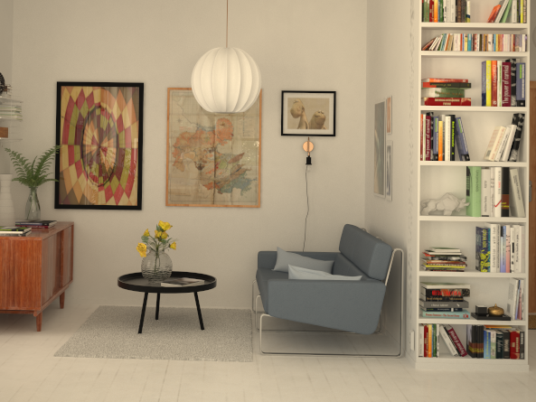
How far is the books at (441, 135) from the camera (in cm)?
529.4
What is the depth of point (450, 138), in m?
5.25
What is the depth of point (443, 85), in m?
5.29
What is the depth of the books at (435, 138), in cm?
528.5
